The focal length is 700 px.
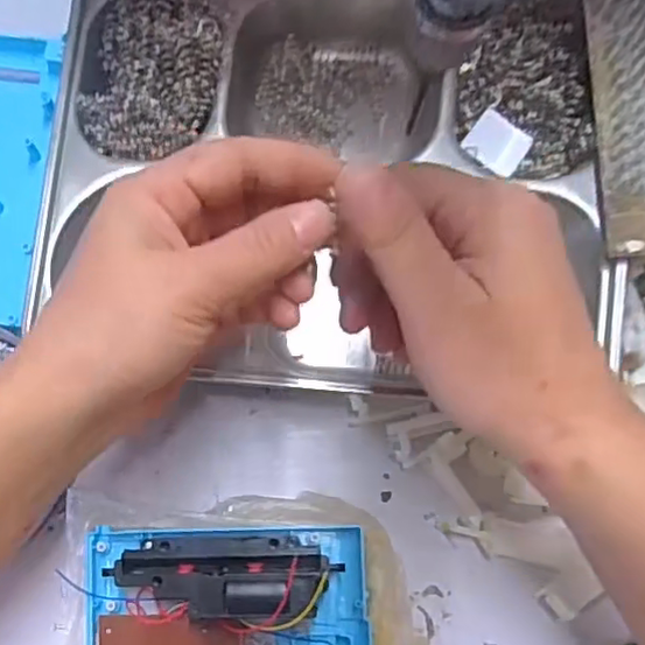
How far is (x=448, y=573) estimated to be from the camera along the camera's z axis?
35.4cm

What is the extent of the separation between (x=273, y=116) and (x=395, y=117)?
0.065 metres

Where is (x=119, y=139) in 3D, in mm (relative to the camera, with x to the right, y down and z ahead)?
(-111, -93, 391)

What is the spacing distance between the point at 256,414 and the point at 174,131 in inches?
5.97

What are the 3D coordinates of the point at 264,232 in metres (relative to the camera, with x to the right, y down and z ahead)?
(-0.023, -0.029, 0.258)

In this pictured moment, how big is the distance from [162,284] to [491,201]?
0.360 feet

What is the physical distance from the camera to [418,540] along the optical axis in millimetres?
359

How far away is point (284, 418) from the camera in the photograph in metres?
0.375

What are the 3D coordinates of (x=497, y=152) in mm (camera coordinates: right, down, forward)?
(78, -75, 398)

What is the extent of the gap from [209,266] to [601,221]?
20.7 centimetres

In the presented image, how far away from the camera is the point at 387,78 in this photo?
0.435 meters

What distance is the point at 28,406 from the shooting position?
0.227 metres

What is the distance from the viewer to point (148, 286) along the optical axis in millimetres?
237

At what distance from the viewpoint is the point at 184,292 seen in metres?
0.241

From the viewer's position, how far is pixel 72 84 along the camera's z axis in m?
0.395

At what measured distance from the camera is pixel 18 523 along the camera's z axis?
25.1cm

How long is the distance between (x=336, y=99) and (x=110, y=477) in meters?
0.240

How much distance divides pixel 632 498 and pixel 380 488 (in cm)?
14.3
